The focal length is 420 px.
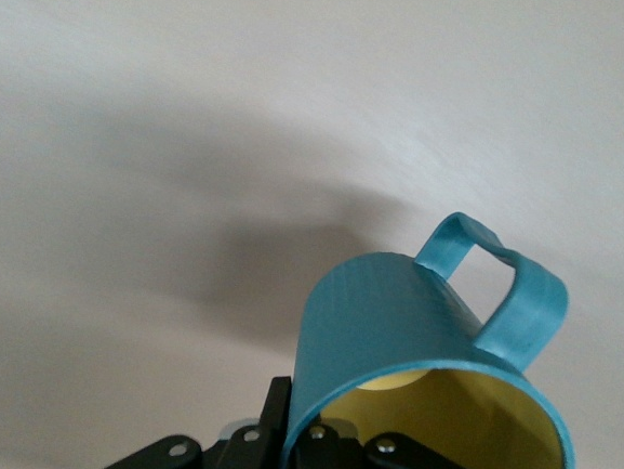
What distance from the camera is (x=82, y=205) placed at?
0.272 m

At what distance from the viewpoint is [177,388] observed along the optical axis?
293mm

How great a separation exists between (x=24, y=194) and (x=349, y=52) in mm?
224

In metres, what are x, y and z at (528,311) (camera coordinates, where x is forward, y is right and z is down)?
(0.104, 0.055, 0.019)

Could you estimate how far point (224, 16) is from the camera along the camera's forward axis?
0.810 ft

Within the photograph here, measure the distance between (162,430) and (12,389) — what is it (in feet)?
0.364

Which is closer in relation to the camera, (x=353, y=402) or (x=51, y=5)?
(x=353, y=402)

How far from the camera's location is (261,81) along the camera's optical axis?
0.252 meters

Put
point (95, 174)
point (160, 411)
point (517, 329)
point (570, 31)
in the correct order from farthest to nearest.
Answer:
1. point (160, 411)
2. point (95, 174)
3. point (570, 31)
4. point (517, 329)

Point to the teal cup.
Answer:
(429, 374)

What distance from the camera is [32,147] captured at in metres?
0.267

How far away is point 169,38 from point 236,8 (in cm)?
4.4

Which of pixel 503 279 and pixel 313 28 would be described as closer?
pixel 313 28

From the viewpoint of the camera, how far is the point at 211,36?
24.9 centimetres

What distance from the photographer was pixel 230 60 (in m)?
0.251

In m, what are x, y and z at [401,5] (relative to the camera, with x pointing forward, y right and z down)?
(0.240, 0.051, -0.131)

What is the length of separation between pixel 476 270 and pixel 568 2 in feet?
0.533

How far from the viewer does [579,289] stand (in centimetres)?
26.5
